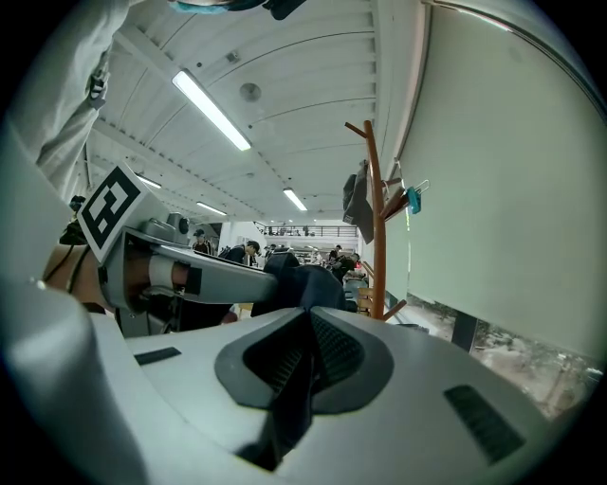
How far off is point [304, 162] from whoever took this picture? Answer in a sentence.
Its depth is about 233 centimetres.
Camera distance of point [307, 248]? Tell me briefly.
Looks like 494 centimetres.
Please tell me the depth of the coat stand at [377, 227] as seen from the camera. Tell me briefly.
Roughly 36 centimetres.
